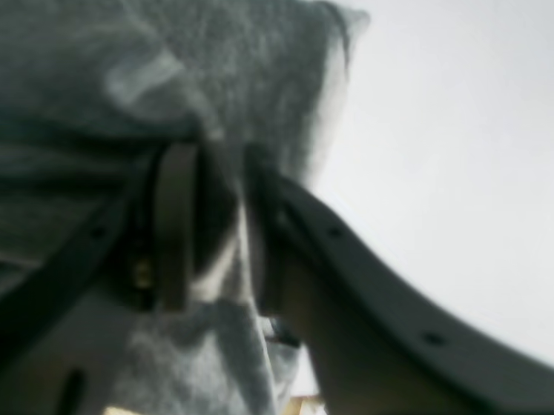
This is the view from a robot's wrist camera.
The surface at (66, 278) nearer to the lens than the surface at (27, 110)? Write 1 for yes and 0 for no.
Answer: 1
Is the surface at (101, 50) less than 0.07 m away from where the picture was taken? Write 1 for yes and 0 for no.
Answer: 0
0.04 m — is the surface at (44, 297) closer than that to the camera? Write 1 for yes and 0 for no.
Answer: 0
Report the depth value at the surface at (5, 316). Reply in plain English.
Answer: The range from the camera to the surface at (5, 316) is 0.057 m.
Along the viewing direction, how far away is the surface at (105, 147)? Reply in plain English.
Answer: The range from the camera to the surface at (105, 147) is 0.118 m.
please estimate depth for the surface at (38, 250)
Reply in plain English.
Answer: Measured from the camera, the surface at (38, 250) is 0.117 m away.
Please compute the straight-line distance between the surface at (27, 110) and the surface at (38, 250). Reply in plain English.
Answer: Taking depth into account, the surface at (27, 110) and the surface at (38, 250) are 0.043 m apart.
